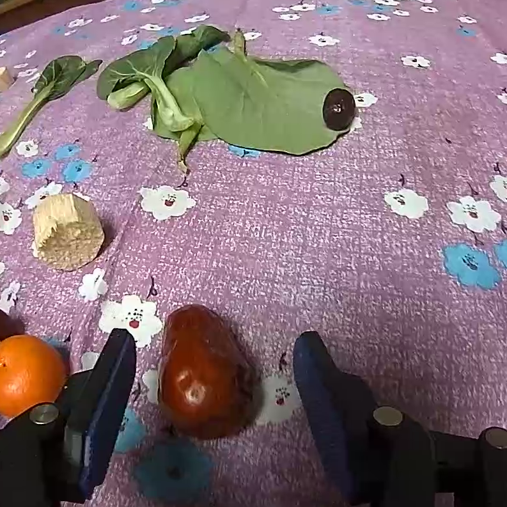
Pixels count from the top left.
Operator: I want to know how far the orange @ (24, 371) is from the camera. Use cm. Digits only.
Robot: 12.4
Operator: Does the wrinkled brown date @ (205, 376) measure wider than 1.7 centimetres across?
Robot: yes
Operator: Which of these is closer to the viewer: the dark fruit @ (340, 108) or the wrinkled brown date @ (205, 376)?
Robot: wrinkled brown date
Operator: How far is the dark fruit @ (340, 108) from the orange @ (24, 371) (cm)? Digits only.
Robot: 20.0
